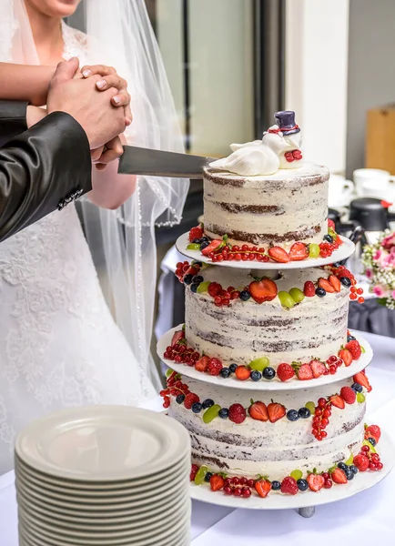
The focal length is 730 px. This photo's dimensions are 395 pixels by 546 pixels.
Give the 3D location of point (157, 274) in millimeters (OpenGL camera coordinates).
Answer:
(-263, -9, -4844)

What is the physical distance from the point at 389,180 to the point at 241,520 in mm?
2894

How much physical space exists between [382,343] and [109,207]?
870mm

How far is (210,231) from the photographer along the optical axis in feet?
4.42

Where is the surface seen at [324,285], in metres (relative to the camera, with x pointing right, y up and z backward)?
(0.23, -0.02, -1.31)

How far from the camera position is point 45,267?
2047mm

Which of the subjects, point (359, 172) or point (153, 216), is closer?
point (153, 216)

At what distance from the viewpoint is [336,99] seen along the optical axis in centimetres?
553

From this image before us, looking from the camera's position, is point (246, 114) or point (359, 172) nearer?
point (359, 172)

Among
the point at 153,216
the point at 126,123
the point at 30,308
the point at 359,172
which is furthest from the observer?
the point at 359,172

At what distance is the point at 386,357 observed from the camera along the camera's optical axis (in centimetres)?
200

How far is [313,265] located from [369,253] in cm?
94

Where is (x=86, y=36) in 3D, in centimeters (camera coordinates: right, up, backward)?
(-33, 71, -219)

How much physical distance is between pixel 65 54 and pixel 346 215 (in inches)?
71.7

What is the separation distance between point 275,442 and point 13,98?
1016mm

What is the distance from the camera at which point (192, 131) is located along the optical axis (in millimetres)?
5102

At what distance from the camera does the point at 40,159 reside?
113 centimetres

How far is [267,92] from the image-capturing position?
5391mm

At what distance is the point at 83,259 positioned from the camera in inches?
84.4

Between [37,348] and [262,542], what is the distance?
1027mm

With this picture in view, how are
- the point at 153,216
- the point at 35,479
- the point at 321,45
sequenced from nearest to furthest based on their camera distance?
the point at 35,479, the point at 153,216, the point at 321,45

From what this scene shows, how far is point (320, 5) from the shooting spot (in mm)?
5234

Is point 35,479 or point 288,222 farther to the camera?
point 288,222
